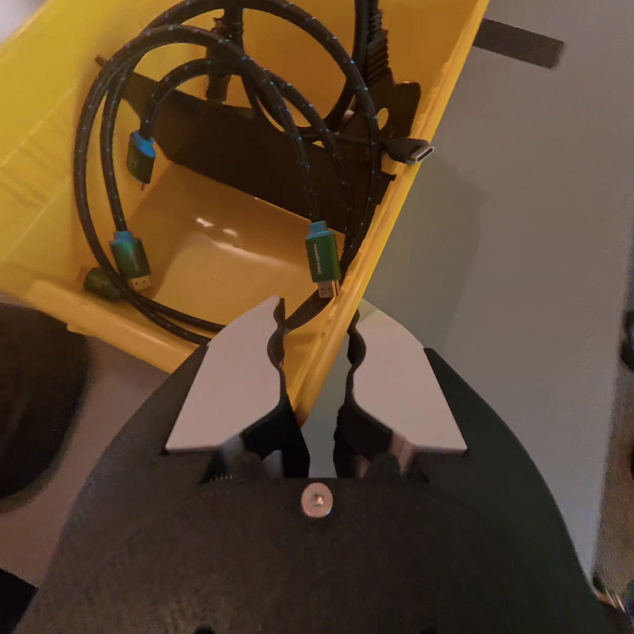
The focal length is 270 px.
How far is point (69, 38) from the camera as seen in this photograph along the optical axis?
0.481 feet

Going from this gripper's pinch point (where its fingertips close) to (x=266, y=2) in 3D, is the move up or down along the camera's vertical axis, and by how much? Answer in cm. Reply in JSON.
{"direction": "up", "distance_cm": 13.1}

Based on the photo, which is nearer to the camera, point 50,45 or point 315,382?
point 315,382

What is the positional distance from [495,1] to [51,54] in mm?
442

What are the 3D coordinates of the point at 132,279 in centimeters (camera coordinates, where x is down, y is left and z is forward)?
(-2.5, 12.4, 18.0)

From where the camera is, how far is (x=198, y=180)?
0.227 metres

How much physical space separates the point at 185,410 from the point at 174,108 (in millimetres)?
197

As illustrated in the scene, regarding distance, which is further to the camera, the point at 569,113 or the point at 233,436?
the point at 569,113

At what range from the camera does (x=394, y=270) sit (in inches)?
8.72

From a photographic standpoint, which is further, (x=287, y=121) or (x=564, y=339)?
(x=564, y=339)

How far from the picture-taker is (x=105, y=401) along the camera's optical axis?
190 mm

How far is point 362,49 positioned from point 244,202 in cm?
12.9

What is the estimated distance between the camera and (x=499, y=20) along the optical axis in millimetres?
297

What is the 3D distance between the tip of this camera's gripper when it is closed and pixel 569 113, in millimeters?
344

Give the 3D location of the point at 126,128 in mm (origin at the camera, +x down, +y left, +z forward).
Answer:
(-131, 133, 186)

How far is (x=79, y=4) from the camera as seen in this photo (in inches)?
5.70

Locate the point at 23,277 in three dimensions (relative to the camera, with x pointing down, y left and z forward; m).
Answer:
(-0.023, 0.174, 0.158)

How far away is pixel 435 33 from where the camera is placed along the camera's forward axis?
0.564ft

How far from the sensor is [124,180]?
202mm

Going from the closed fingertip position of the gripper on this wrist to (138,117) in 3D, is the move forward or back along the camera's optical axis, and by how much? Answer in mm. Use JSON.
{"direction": "forward", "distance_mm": 44}

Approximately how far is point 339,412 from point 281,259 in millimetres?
125

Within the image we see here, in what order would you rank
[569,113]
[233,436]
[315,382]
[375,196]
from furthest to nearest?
[569,113]
[375,196]
[315,382]
[233,436]

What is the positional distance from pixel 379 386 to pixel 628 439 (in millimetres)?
1339

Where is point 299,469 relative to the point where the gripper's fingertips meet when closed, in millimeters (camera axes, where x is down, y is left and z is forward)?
(109, 11, 32)

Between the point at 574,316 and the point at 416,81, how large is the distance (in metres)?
0.218

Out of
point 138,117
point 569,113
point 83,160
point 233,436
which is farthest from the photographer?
point 569,113

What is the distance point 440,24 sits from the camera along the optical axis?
16.9cm
